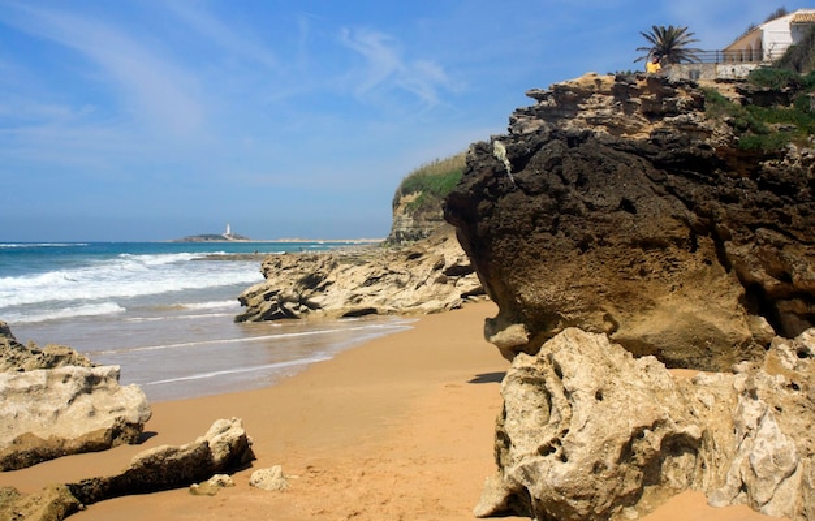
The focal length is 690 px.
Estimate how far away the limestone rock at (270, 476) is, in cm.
556.6
